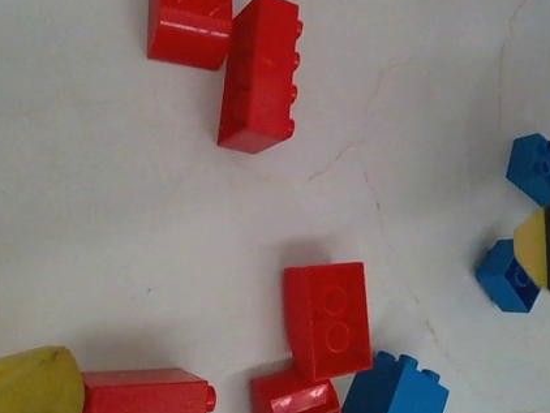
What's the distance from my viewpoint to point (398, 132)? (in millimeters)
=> It's roughly 285 mm from the lens.
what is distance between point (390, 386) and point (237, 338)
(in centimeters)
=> Roughly 7.2 cm in a straight line.
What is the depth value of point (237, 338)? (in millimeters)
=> About 227 mm.
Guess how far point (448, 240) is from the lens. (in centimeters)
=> Looks like 29.4 cm.
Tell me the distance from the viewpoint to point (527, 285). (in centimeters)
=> Point (527, 285) sits about 28.9 cm away.
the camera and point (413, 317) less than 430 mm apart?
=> Yep.
